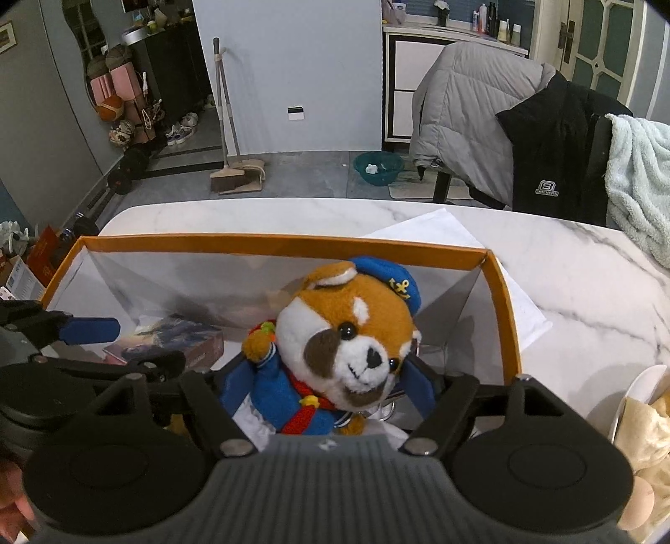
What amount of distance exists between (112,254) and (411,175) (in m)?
1.643

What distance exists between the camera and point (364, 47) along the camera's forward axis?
3.953 feet

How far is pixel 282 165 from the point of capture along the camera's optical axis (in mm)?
1768

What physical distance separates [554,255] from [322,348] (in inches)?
12.70

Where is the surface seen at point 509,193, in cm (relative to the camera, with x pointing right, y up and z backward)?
(40.6, 20.4, -61.3)

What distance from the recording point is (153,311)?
0.860ft

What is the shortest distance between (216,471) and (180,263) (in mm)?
176

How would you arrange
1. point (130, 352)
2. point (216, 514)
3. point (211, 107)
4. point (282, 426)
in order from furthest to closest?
point (211, 107) → point (130, 352) → point (282, 426) → point (216, 514)

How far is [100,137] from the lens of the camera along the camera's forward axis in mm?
1738

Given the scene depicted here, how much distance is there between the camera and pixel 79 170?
161.6cm

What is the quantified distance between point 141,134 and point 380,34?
77.78 inches

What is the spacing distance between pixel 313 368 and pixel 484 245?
270 mm

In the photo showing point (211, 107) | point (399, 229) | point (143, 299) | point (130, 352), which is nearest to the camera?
point (130, 352)

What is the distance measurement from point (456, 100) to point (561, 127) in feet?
0.798

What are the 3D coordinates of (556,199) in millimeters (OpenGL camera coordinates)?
(449, 166, -492)

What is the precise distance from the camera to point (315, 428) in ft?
0.388

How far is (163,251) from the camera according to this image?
0.188 metres

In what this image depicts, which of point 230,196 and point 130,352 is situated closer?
point 130,352

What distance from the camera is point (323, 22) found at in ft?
3.603

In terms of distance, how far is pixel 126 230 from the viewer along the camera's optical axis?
374 mm

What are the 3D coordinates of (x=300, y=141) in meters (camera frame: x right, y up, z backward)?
(-0.178, 0.812, -1.674)

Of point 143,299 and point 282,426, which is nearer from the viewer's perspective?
point 282,426

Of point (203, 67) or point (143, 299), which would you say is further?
point (203, 67)
